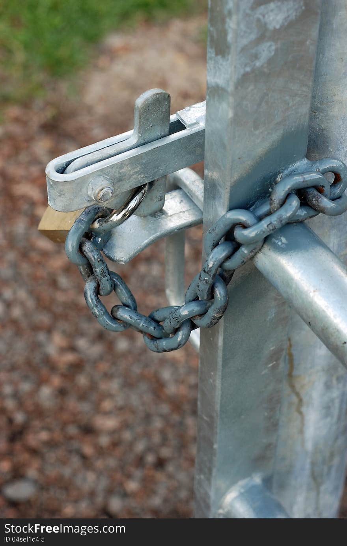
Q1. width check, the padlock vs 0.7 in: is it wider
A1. Yes.

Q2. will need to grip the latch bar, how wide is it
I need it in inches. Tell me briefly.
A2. Looks like 1.6 in.

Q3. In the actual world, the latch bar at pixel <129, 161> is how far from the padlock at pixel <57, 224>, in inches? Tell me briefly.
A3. Estimated: 5.6 in.

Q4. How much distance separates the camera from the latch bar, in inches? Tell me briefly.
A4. Estimated at 29.1 in.

